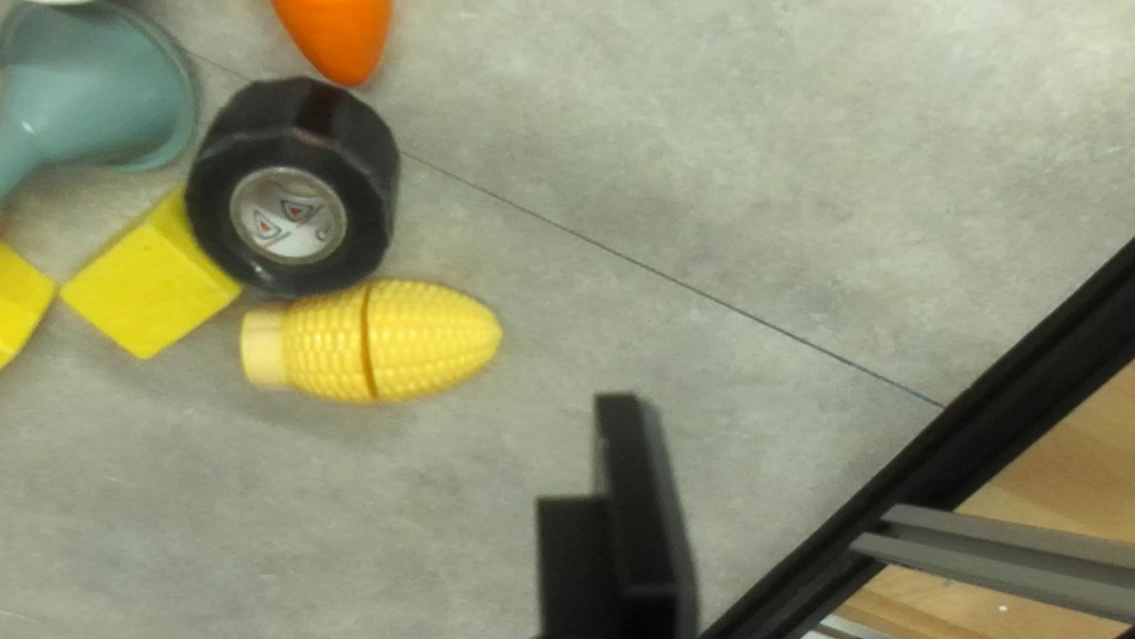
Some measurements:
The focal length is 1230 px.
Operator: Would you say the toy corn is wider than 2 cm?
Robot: yes
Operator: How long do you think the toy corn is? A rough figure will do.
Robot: 8 cm
